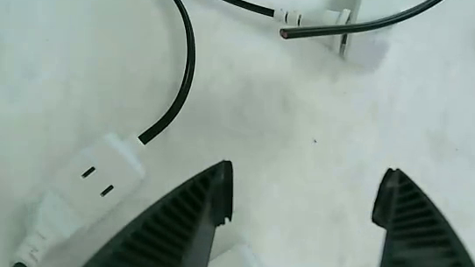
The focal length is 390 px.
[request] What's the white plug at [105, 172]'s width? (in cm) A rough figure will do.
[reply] 3 centimetres
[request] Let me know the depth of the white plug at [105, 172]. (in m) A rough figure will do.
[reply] 0.20 metres
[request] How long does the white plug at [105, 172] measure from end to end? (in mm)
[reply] 66 millimetres
